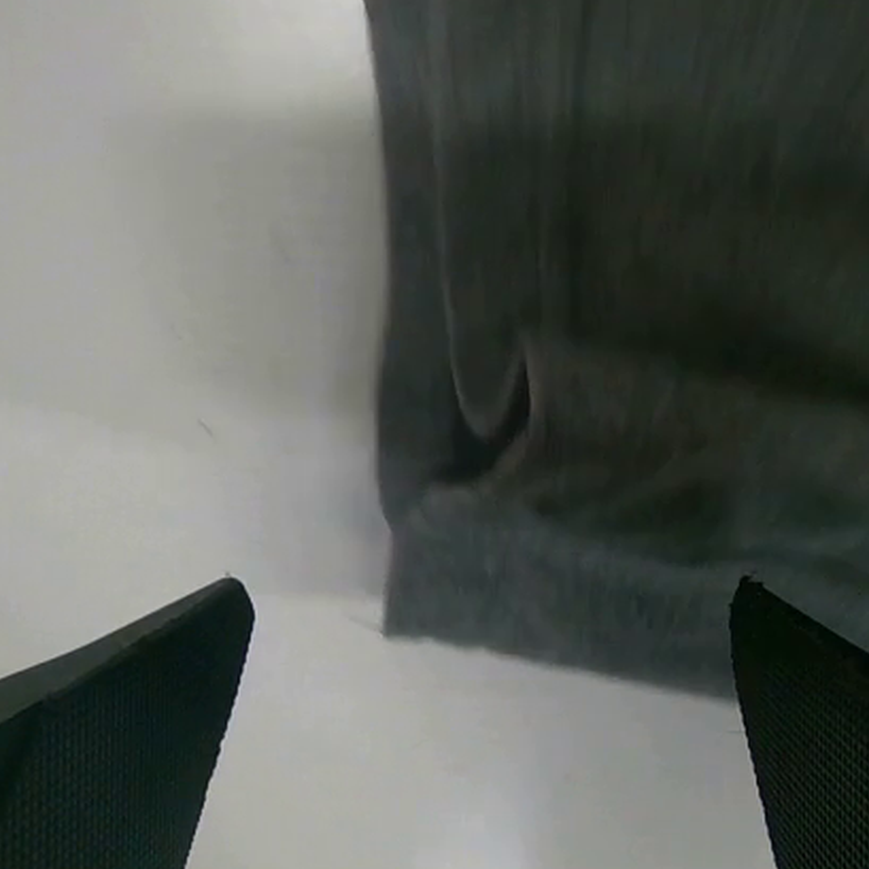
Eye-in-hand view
how far left or right do the fingers have to go to be in line with the grey fabric seen at (795, 285)
Give it in centimeters. Answer in a sentence.
Answer: With respect to the gripper tips, the lateral displacement of the grey fabric seen at (795, 285) is 5.3 centimeters to the right.
How far forward must the end effector still travel before its fingertips draw even with the grey fabric seen at (795, 285)? Give it in centimeters. Answer in a sentence.
Answer: The remaining forward travel before the fingers are even with the grey fabric seen at (795, 285) is 3.6 centimeters.
